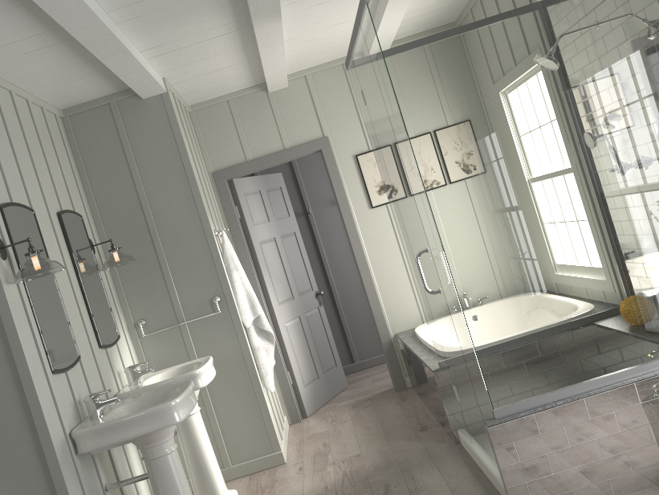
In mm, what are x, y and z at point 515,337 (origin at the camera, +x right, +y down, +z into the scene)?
(791, 385, 3065)

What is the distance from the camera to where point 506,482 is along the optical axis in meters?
3.03

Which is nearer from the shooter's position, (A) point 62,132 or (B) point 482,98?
(B) point 482,98

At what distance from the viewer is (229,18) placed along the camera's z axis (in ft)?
13.4

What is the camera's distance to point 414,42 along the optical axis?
120 inches

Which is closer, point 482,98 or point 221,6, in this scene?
point 482,98

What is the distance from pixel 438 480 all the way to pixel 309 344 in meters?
2.63

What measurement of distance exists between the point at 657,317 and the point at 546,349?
490mm

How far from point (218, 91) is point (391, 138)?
2.61 meters

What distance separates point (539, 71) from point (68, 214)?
110 inches

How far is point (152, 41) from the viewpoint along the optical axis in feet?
13.3

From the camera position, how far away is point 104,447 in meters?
3.47

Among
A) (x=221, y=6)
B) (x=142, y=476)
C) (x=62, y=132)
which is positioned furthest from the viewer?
(x=62, y=132)

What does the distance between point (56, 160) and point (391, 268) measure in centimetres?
281

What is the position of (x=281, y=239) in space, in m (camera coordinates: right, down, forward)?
(-0.43, -0.08, 6.34)

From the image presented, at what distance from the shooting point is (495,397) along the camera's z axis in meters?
3.06

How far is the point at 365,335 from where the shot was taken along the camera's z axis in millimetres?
7245

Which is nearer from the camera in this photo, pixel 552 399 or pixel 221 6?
pixel 552 399

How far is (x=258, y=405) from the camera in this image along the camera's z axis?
488 cm

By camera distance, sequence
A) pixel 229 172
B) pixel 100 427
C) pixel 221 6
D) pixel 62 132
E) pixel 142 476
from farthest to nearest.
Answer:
pixel 229 172 → pixel 62 132 → pixel 221 6 → pixel 142 476 → pixel 100 427

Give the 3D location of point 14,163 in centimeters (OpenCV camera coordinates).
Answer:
(-166, -44, 366)

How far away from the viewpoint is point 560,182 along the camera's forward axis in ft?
10.1

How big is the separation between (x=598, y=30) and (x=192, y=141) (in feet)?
10.4
